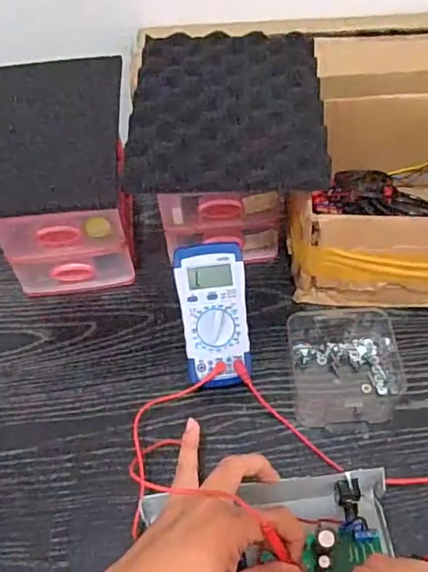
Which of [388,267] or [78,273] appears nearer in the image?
[388,267]

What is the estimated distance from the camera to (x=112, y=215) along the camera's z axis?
0.601 metres

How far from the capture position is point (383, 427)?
0.530 m

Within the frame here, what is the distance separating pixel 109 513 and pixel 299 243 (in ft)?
1.044

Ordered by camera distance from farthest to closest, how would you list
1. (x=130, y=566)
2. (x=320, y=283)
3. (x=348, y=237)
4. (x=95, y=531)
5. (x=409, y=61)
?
1. (x=409, y=61)
2. (x=320, y=283)
3. (x=348, y=237)
4. (x=95, y=531)
5. (x=130, y=566)

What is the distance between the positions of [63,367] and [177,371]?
12.3 cm

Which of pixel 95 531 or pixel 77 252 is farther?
pixel 77 252

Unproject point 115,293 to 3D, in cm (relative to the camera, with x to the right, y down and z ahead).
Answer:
(-11.6, 0.9, 66.2)

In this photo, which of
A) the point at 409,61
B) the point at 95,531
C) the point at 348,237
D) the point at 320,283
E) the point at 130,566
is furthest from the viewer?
the point at 409,61

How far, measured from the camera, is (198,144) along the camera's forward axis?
54.1cm

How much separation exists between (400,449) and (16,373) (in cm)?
40.3

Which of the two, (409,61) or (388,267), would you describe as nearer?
(388,267)

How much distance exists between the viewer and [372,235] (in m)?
0.534

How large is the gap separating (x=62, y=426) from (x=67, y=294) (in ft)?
0.554

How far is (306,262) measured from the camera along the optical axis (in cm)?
57.7

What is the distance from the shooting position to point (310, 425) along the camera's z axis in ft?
1.752

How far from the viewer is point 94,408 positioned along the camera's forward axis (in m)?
0.569

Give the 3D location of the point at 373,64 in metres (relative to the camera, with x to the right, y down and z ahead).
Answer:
(0.255, -0.350, 0.900)

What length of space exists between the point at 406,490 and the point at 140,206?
47.1 cm

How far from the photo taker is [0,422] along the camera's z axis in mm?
552

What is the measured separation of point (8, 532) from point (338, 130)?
22.94 inches

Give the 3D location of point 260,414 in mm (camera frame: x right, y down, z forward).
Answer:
(47, 129, 545)

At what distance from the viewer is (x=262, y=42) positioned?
2.117 ft
